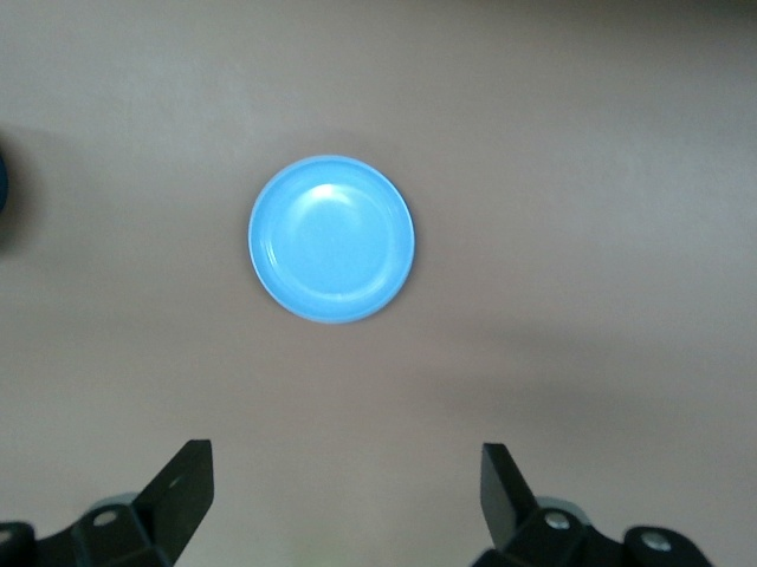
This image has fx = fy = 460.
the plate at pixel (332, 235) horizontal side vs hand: left
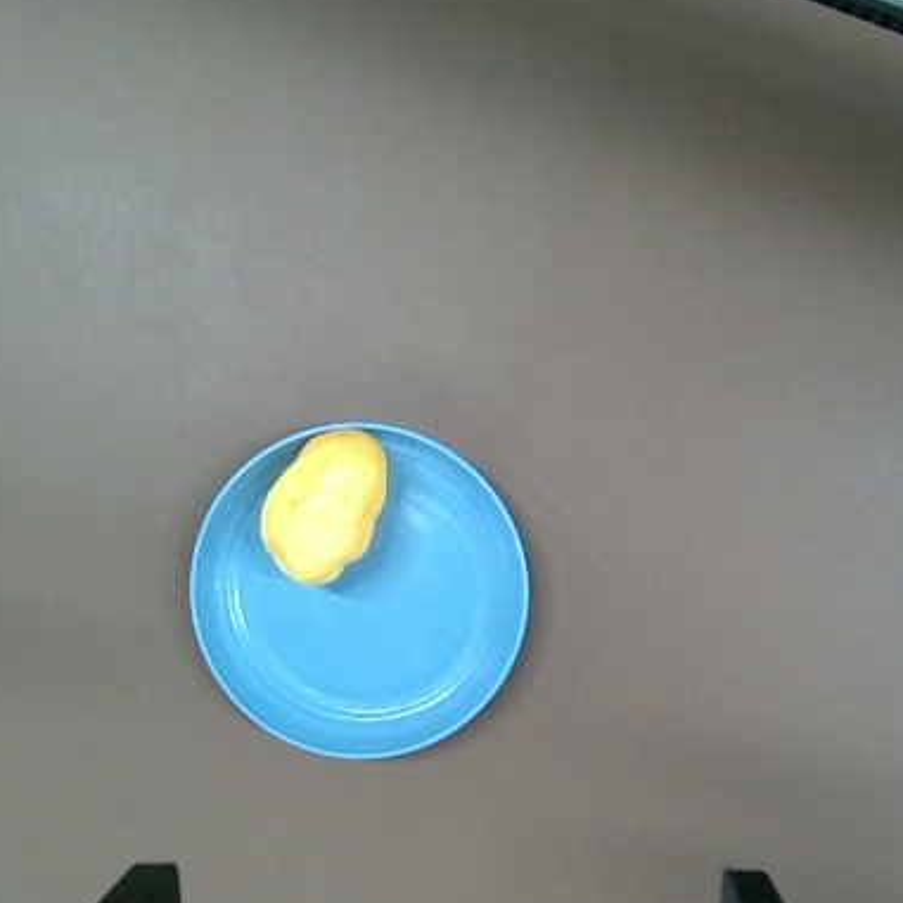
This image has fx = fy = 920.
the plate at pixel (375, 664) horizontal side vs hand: left
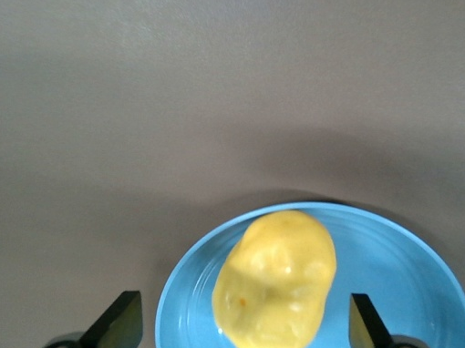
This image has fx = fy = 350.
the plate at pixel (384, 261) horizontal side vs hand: right
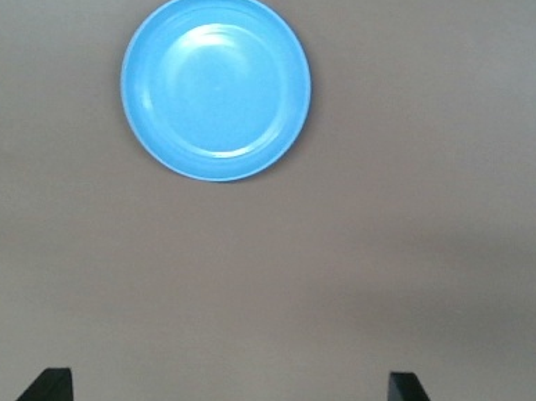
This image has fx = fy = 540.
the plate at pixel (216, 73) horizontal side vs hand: left
